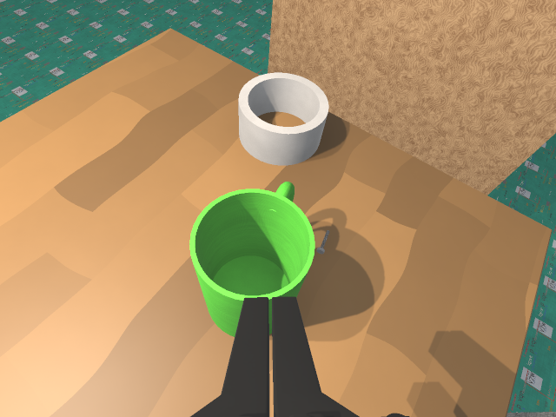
The camera depth at the bolt seen at <321, 248> is 0.305 m.
From the viewpoint of this photo, the point at <73, 277> is 0.278 m away.
Weighing the point at <170, 125> against the mug seen at <250, 250> for camera distance, the nearer is the mug seen at <250, 250>.
The distance between the lens and the point at <186, 388> is 0.242 m.
Along the camera's viewing axis, the point at <134, 33> is 1.933 m out.
For the point at <212, 53> versus the point at <240, 41>, the deeper object is the point at <240, 41>.
